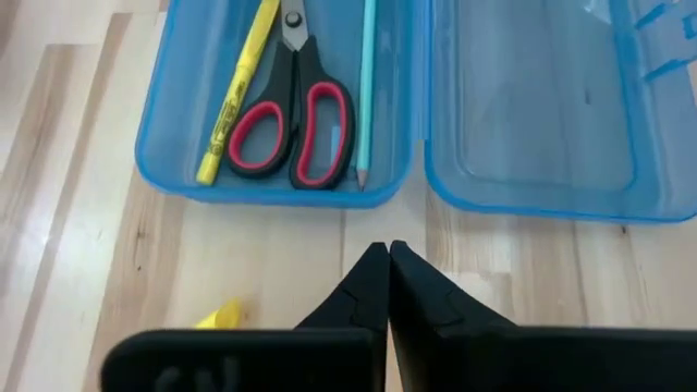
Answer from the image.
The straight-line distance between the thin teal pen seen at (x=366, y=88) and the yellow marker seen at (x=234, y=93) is 8 cm.
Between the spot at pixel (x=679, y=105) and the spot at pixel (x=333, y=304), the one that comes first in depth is the spot at pixel (x=333, y=304).
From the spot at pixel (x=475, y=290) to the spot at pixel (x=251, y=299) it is 12 cm.
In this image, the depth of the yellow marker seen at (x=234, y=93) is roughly 21 cm.
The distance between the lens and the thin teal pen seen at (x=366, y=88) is 21 cm.
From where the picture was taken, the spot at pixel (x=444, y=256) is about 19 cm away.
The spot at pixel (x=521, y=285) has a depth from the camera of 18 cm.
